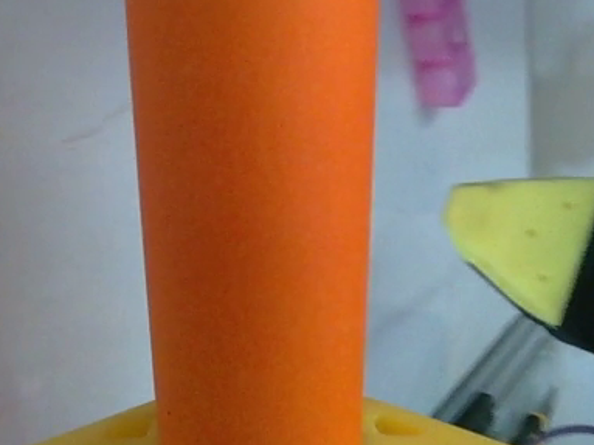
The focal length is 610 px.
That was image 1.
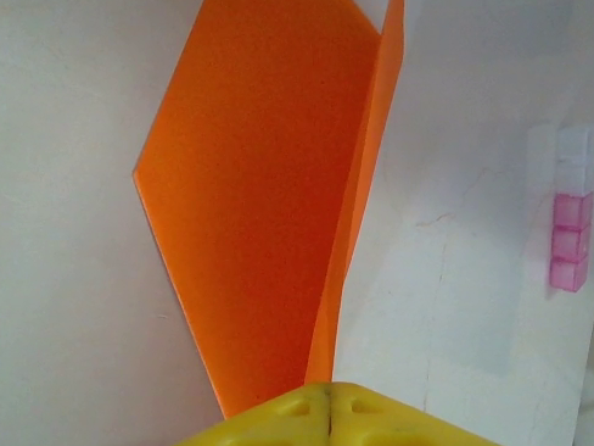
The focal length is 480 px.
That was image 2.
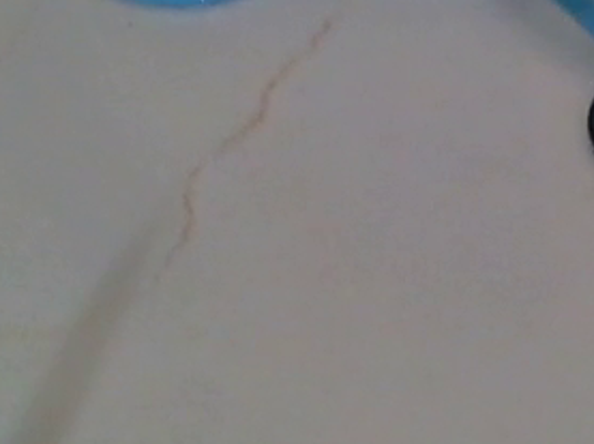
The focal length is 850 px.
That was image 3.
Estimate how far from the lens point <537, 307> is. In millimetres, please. 164 millimetres from the camera.
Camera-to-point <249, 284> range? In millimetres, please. The camera is 190 millimetres from point <249, 284>.
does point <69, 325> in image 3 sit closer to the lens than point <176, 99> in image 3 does yep
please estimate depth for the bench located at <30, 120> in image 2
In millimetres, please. Approximately 112 millimetres.
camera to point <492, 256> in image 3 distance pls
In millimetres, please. That's 175 millimetres.
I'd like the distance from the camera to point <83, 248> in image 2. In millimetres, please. 123 millimetres or so.
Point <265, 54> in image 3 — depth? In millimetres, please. Depth: 240 millimetres.
